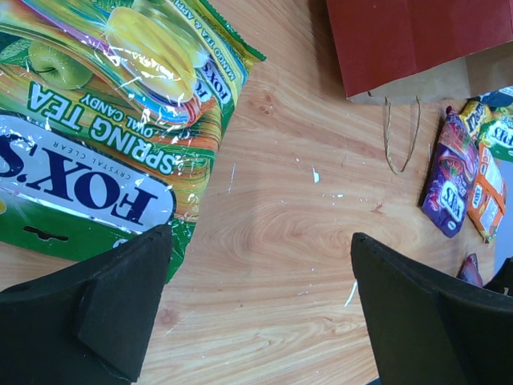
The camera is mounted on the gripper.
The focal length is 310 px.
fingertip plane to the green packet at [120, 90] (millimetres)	54
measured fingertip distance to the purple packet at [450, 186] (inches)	15.5
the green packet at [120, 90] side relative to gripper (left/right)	left
